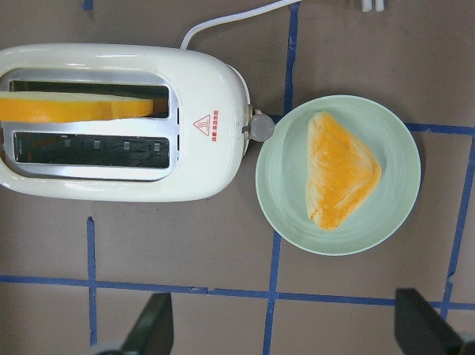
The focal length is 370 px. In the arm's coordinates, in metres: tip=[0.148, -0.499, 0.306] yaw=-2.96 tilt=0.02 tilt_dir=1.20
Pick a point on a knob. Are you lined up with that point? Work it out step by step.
Knob: at (262, 123)
Where the gripper would land: (266, 182)
Offset right in the image ≈ -0.006 m
Offset up in the image ≈ 0.074 m
Image right, in the arm's axes = (cos(yaw), sin(yaw)) = (cos(-2.96), sin(-2.96)) = (-0.984, -0.181)
Image up, in the arm's axes = (-sin(yaw), cos(yaw)) = (0.181, -0.984)
Move = offset right * image right + offset up * image up = -0.006 * (-0.984, -0.181) + 0.074 * (0.181, -0.984) = (0.019, -0.072) m
Goal = tip + move = (0.148, -0.499) + (0.019, -0.072) = (0.167, -0.571) m
Distance to move = sqrt(0.019^2 + (-0.072)^2) = 0.074 m
Lined up (within 0.02 m)? 0.074 >= 0.02, so no
